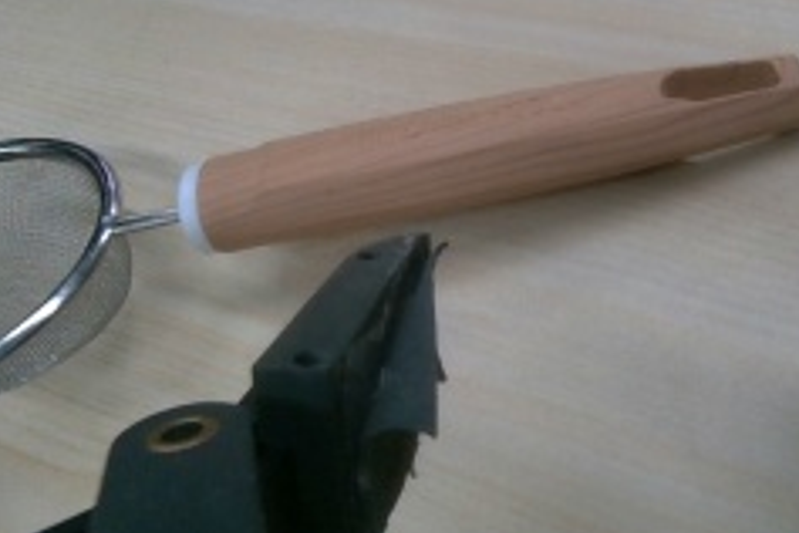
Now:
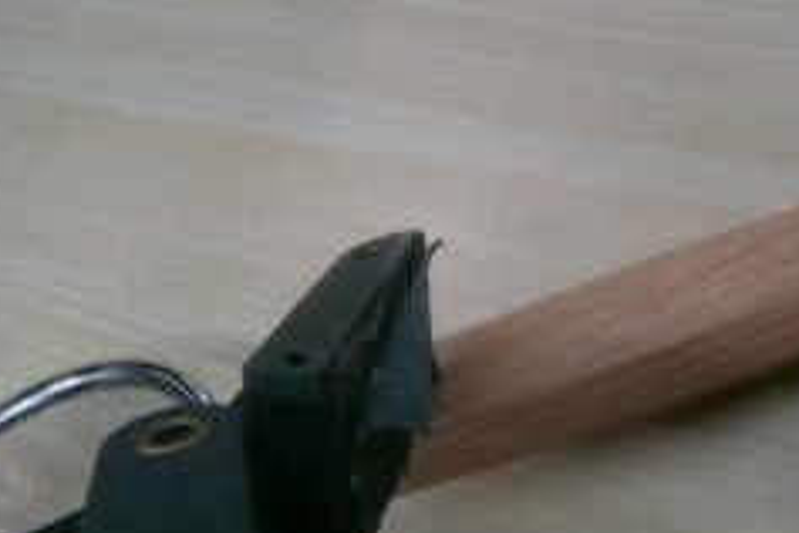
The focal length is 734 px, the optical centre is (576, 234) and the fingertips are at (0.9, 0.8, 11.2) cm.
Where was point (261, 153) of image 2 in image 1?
[169, 17]
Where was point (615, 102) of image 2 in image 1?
out of view
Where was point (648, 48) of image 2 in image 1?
out of view
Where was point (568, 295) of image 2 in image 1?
[394, 116]
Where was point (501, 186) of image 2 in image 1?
[362, 41]
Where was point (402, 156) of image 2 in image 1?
[287, 20]
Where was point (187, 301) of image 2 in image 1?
[93, 125]
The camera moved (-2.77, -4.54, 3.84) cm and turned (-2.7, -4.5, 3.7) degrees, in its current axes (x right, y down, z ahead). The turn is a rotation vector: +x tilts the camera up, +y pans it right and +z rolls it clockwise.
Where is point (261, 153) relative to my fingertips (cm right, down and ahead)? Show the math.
Same point in image 1: (169, 17)
Lens distortion: small
Corrected for the turn = (169, 17) rotated by (2.7, 4.5, -3.7) degrees = (223, 13)
Shift in y = 13 − 153 = -140 px
Pixels from centre = 13 − 234 = -221 px
Depth = (focal length × move down − pixels from centre × move ahead) / shift = (734 × (-4.54) − (-221) × 3.84) / (-140) = (-3332.36 − (-848.64)) / (-140) = -2483.72 / (-140) = 17.7 cm
Right of the camera = (x − centre x) × depth / focal length = (261 − 576) × 17.7 / 734 = -7.6 cm
Down from the camera = (y − centre y) × depth / focal length = (153 − 234) × 17.7 / 734 = -2.0 cm
Offset = (right, down, depth) − fingertips = (-7.6, -2.0, 17.7) − (0.9, 0.8, 11.2) = (-8.5, -2.8, 6.5) cm
Between the fingers? no
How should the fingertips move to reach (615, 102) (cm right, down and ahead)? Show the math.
Same point in image 1: out of view, so can't triangulate
Estimated depth ≈ 15.0 cm
Right of the camera = (x − centre x) × depth / focal length = (615 − 576) × 15.0 / 734 = 0.8 cm
Down from the camera = (y − centre y) × depth / focal length = (102 − 234) × 15.0 / 734 = -2.7 cm
Offset = (right, down, depth) − fingertips = (0.8, -2.7, 15.0) − (0.9, 0.8, 11.2) = (-0.1, -3.5, 3.8) cm
Between the fingers? no
